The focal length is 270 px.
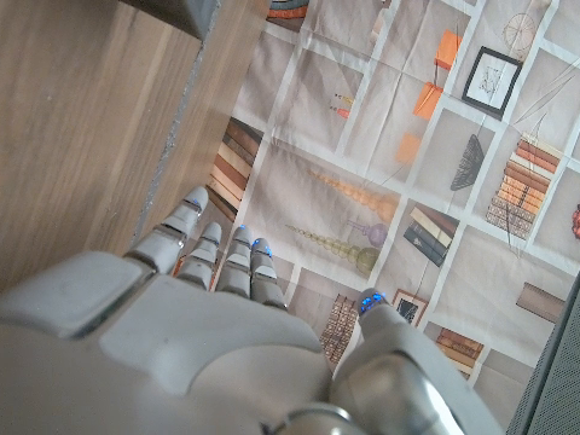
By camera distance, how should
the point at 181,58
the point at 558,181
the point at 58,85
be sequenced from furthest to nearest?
1. the point at 558,181
2. the point at 181,58
3. the point at 58,85

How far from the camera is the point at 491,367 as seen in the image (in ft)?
2.09

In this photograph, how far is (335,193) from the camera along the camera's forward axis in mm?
575

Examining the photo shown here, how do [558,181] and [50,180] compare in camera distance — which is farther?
[558,181]

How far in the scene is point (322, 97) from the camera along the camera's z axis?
56.4 centimetres

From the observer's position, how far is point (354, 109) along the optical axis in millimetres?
571

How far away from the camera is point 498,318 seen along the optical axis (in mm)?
630

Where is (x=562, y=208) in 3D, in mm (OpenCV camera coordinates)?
(582, -17, 632)

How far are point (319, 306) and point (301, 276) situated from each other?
7.2 cm

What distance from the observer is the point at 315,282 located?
576 mm

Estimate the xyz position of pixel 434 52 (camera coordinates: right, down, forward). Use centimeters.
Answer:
(28.5, -30.4, 57.6)

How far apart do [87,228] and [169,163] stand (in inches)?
5.23

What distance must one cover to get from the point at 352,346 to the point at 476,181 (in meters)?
0.42

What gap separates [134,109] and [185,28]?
0.09m

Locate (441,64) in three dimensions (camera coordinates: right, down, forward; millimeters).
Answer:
(302, -283, 580)

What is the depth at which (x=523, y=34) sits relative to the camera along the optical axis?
594 millimetres

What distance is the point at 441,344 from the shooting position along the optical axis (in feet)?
2.03

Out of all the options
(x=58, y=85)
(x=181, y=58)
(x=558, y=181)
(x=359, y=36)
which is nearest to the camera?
(x=58, y=85)

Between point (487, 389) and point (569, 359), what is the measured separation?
0.91 meters

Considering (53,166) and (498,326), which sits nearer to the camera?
(53,166)

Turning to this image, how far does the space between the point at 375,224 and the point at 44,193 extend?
0.55 meters

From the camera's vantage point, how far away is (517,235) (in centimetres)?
62.4
